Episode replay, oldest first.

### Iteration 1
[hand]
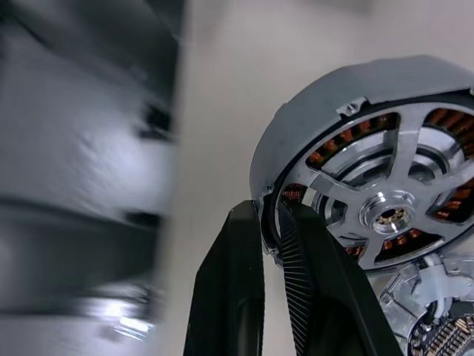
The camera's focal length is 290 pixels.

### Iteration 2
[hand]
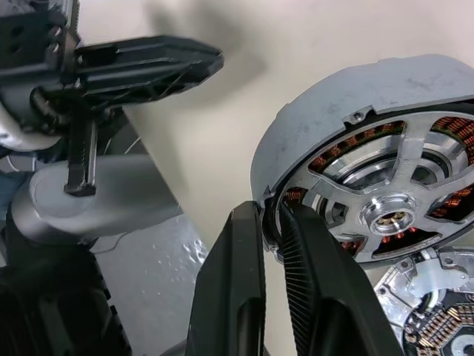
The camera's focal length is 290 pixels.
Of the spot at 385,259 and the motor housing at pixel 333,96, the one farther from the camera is the spot at 385,259.
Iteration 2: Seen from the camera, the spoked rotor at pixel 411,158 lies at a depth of 8.3 cm.
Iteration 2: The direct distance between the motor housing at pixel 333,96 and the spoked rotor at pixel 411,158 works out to 3.0 cm.
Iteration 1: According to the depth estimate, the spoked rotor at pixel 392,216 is 9.2 cm from the camera.
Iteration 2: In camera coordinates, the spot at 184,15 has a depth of 19.6 cm.
